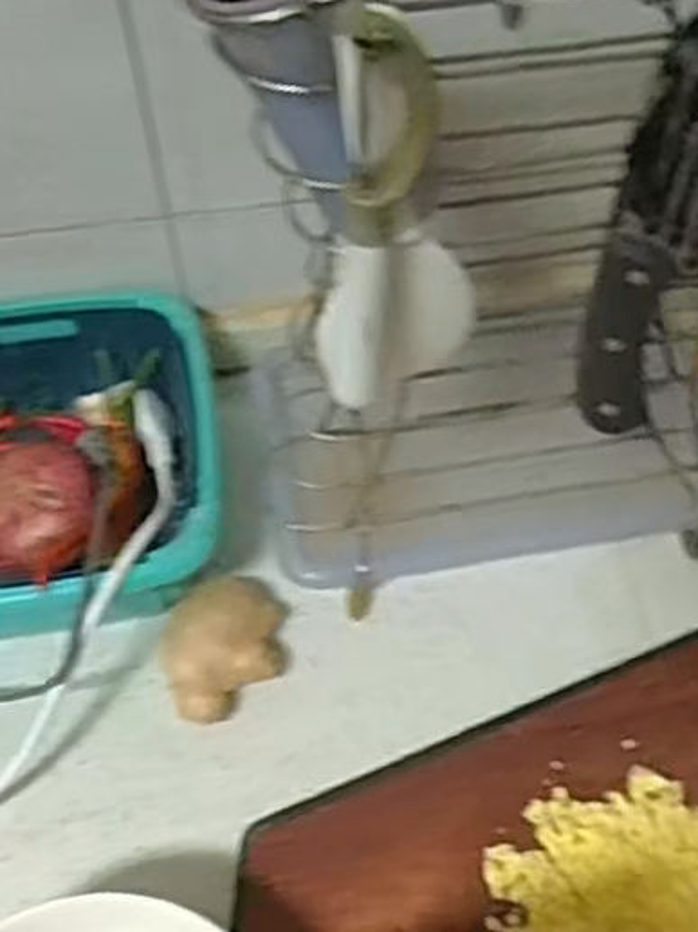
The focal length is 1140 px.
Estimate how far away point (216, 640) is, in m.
0.60
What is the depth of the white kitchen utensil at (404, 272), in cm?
41.4
